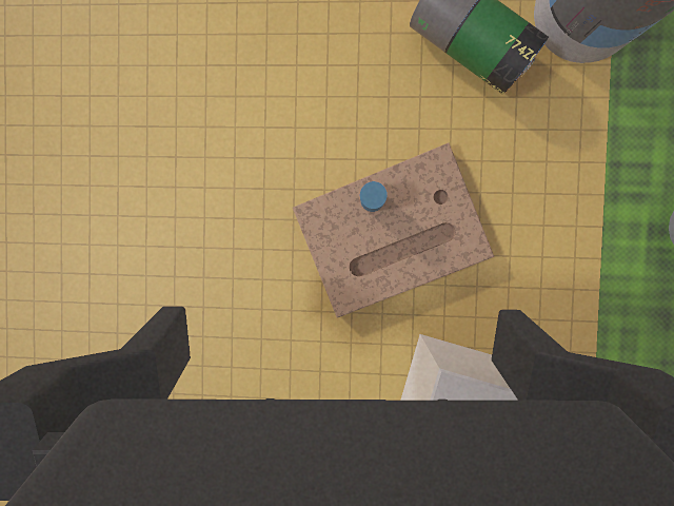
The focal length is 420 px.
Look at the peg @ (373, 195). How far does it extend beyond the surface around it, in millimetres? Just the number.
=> 20
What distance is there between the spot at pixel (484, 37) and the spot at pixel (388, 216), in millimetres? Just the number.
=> 79
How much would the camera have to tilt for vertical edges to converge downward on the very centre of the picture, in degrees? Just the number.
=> 4
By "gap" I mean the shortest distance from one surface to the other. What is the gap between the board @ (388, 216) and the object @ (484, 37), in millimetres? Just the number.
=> 29
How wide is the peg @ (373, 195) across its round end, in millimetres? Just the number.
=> 11
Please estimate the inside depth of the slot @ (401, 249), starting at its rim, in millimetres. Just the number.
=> 5
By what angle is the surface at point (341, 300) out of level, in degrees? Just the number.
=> 0
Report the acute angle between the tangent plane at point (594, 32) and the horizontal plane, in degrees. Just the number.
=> 90
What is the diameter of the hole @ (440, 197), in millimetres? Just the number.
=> 6
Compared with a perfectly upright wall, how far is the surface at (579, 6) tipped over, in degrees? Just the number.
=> 0
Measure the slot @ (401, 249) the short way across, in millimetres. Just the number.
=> 9
